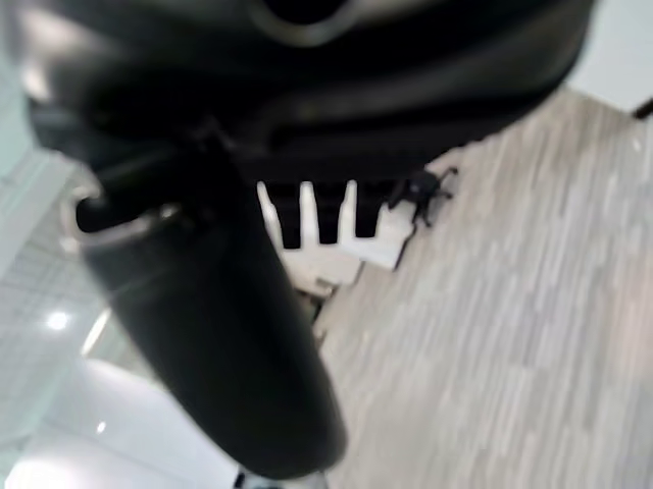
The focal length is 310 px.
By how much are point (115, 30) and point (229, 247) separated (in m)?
0.04

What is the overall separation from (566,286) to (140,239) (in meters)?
1.28

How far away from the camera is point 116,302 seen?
6.4cm

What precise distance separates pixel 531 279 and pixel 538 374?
35.2 cm

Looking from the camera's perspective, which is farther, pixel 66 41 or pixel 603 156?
pixel 603 156

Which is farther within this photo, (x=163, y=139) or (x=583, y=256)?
(x=583, y=256)

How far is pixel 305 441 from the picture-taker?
86 millimetres

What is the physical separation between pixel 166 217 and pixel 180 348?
3.0cm

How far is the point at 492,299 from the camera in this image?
1289 millimetres

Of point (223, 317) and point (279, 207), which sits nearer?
point (223, 317)

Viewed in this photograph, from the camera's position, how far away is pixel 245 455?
0.08 meters

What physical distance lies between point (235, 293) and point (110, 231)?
0.088ft

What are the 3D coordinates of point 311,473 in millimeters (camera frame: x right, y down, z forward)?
(-4, 66, 93)

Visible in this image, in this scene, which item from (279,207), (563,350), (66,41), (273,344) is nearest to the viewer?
(66,41)

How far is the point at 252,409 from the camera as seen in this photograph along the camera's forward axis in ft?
0.26

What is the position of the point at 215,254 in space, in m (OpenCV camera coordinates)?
(-0.023, 0.000, 0.063)

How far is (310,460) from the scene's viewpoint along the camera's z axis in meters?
0.09

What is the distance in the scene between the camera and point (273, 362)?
7.5cm

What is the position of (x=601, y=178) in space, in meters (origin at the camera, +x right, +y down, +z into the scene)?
(0.979, -0.270, 1.087)

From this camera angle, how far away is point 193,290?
64mm

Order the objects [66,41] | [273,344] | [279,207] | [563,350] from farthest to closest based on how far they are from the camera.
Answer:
1. [563,350]
2. [279,207]
3. [273,344]
4. [66,41]

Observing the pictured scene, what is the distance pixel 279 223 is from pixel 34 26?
0.11 m

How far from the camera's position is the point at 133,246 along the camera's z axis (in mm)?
61
